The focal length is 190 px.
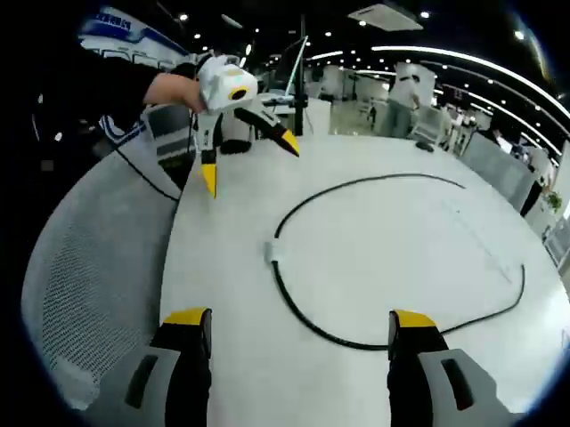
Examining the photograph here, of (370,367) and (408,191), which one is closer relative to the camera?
(370,367)

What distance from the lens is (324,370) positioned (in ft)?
0.423

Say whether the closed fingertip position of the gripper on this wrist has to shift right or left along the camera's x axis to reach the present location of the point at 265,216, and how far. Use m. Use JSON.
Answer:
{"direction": "left", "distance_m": 0.041}

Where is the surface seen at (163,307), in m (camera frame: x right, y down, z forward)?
(-0.150, 0.103, 0.166)

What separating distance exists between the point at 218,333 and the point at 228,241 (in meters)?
0.119

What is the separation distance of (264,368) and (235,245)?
0.153 meters

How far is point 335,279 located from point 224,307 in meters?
0.124

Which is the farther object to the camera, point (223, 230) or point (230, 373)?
point (223, 230)

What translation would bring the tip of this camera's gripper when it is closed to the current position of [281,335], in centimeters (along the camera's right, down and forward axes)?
(-1.3, 4.9, 3.0)

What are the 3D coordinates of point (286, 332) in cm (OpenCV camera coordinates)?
(-0.5, 10.8, 15.8)

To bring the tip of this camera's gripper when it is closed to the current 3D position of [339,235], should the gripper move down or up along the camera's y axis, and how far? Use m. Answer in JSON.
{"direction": "up", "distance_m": 0.041}

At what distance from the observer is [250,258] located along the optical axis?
0.220 m

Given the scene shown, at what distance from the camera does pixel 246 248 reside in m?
0.230

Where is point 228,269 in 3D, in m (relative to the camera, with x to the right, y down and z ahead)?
(-0.073, 0.059, 0.207)

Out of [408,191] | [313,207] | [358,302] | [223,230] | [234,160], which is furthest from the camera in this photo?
[234,160]

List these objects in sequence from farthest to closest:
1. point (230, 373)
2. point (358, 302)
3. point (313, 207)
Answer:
point (313, 207) → point (358, 302) → point (230, 373)

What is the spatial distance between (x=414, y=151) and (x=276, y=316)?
2.081 feet

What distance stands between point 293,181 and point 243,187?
0.091m

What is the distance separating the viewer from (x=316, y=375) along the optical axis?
0.125m

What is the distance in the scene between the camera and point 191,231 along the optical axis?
0.246m

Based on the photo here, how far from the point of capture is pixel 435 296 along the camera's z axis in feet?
0.567

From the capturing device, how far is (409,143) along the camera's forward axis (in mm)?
566

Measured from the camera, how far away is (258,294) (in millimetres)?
187

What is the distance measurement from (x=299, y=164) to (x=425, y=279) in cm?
31.8

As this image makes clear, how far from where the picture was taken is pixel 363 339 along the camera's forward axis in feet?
0.488

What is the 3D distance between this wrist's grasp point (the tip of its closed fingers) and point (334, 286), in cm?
8.2

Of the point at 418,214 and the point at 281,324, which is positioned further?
the point at 418,214
